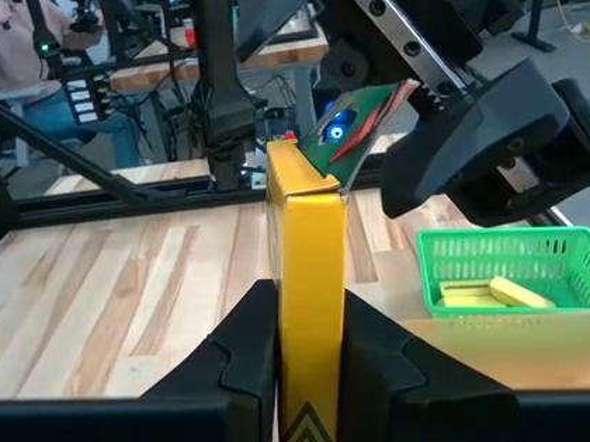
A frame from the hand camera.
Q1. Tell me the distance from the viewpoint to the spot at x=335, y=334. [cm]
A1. 8.2 centimetres

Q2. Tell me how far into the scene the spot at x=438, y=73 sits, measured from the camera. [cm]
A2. 18.5 centimetres

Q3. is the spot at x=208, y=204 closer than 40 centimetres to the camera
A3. No

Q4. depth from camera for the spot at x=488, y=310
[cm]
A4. 35.7 centimetres

